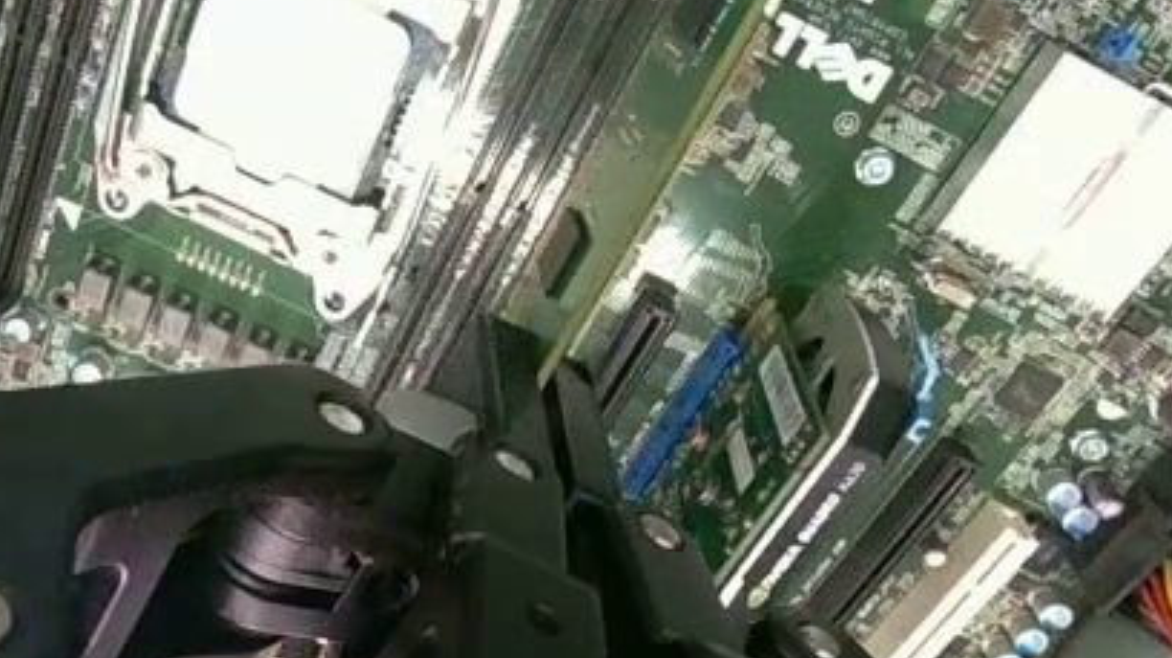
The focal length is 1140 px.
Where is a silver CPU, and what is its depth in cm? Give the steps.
Position in the image: (285, 64)
Endpoints: (191, 34), (384, 122)
Span in the image = √((384 - 191)² + (122 - 34)²) = 212 px
Actual span ≈ 4.4 cm
Distance from the camera = focal length × actual span / span in the image = 1140 × 4.4 / 212 = 23.7 cm
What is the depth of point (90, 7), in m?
0.244
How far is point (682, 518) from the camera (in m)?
0.243
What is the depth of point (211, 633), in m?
0.106
